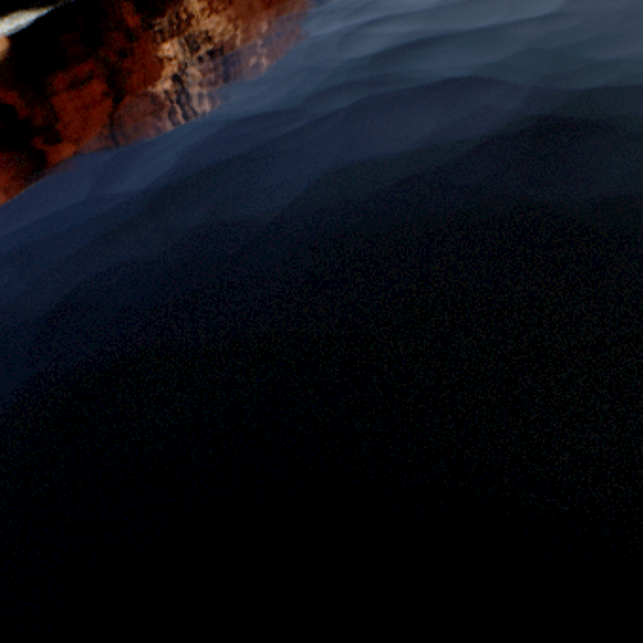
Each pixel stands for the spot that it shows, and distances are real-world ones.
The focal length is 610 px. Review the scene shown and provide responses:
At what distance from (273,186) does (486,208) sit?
485cm

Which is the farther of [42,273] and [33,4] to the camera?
[33,4]

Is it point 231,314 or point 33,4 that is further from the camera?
point 33,4

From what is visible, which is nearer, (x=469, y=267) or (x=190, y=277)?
(x=469, y=267)

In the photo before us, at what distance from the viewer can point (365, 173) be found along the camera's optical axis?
525 inches

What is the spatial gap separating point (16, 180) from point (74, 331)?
28.8ft

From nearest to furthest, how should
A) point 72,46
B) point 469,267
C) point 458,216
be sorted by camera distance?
point 469,267 < point 458,216 < point 72,46

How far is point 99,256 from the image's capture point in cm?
1299

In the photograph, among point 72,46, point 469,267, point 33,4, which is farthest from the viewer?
point 33,4

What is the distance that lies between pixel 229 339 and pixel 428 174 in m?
5.63

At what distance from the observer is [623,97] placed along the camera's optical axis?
44.2 feet

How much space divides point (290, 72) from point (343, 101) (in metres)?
3.51

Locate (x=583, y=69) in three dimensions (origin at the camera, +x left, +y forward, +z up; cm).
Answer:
(-599, 1489, 583)

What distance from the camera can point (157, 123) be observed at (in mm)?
18300

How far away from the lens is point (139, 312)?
36.3ft

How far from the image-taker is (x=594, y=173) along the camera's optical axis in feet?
38.0

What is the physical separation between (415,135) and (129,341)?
317 inches

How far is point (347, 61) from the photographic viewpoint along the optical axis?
18.8 metres

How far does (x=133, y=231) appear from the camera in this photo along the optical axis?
13519 millimetres

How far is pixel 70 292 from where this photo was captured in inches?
477

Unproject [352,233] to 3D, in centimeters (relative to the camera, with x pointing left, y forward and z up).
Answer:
(-53, 1167, 165)

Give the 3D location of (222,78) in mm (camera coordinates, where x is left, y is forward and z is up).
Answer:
(3374, 20216, 7985)

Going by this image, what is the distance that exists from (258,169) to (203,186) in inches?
54.1
